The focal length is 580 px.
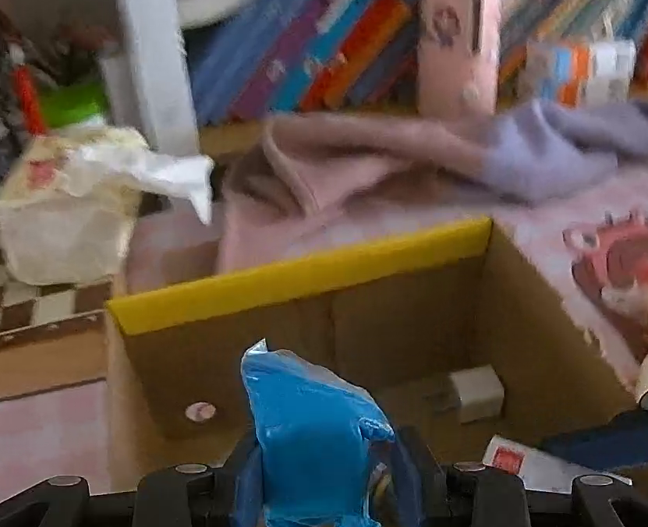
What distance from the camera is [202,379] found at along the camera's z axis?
31.7cm

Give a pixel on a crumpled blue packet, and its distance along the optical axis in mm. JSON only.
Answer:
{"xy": [315, 447], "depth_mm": 124}

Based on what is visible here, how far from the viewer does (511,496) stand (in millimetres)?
84

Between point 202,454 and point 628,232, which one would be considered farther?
point 628,232

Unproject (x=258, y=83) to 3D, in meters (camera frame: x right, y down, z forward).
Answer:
(-0.070, -0.194, 0.600)

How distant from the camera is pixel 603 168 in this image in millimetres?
566

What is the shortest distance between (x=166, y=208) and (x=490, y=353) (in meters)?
0.35

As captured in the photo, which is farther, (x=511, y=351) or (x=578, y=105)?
(x=578, y=105)

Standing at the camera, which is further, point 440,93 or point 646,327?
point 440,93

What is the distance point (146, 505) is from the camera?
0.08 metres

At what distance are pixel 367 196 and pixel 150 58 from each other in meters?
0.24

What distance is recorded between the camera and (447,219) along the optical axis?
0.52 m

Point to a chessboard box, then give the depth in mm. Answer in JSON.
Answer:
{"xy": [23, 310], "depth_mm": 378}

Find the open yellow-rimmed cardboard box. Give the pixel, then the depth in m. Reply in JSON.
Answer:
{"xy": [303, 271], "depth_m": 0.292}

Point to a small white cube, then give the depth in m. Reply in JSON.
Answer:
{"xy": [476, 392], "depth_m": 0.329}

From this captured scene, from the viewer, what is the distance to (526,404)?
1.007 ft

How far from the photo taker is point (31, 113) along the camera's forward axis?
0.49 meters

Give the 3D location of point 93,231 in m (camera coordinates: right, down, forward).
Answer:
(-0.157, -0.023, 0.374)

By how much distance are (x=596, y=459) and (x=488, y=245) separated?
168 millimetres

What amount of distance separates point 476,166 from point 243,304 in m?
0.30

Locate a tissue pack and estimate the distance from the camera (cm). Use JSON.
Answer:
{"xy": [77, 217], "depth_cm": 36.4}

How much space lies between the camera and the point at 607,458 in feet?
0.54

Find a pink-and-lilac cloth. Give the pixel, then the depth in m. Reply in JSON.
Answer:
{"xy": [451, 154], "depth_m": 0.503}
